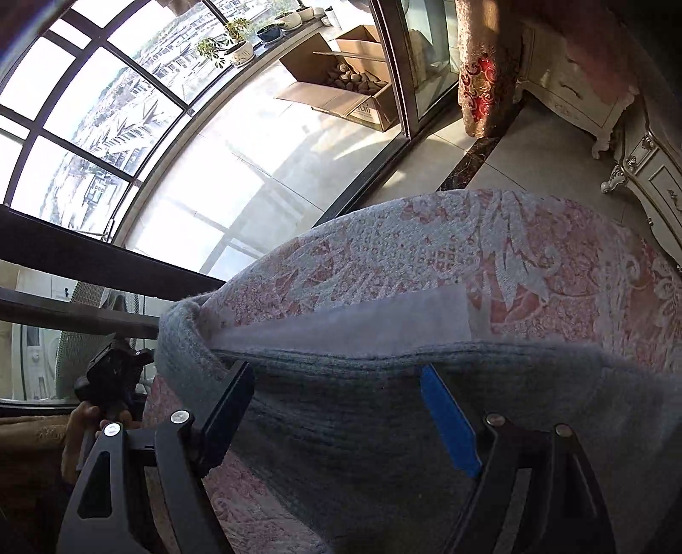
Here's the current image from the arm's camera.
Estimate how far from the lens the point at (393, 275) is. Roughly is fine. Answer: 16 centimetres
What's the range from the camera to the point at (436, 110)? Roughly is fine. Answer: 86 centimetres
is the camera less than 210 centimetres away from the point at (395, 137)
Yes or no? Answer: Yes
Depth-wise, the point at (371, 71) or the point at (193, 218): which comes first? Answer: The point at (371, 71)
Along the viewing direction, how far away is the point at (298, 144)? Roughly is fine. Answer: 112 centimetres
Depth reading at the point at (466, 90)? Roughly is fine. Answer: 63 centimetres
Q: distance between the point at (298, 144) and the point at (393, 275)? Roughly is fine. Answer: 123 centimetres
